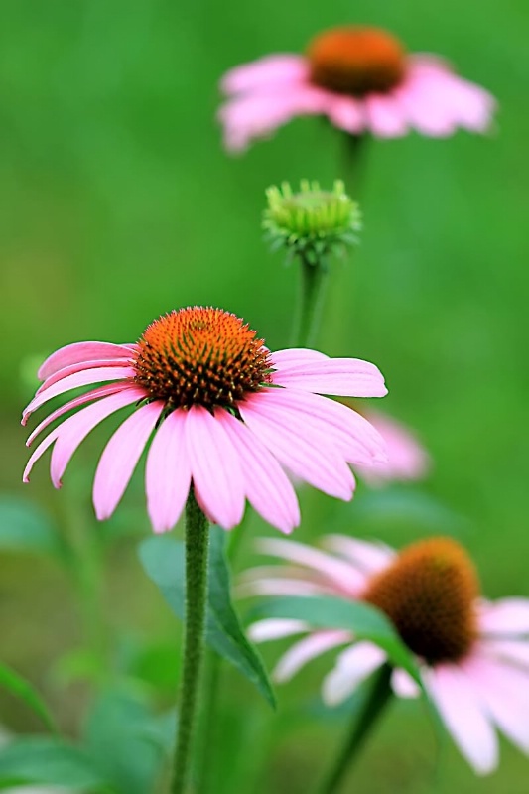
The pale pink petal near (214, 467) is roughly 1.1 centimetres across.
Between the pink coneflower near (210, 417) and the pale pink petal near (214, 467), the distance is 2.8 centimetres.
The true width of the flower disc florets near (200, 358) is 3.5 centimetres.
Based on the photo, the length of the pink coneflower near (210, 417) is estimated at 8.6 centimetres.
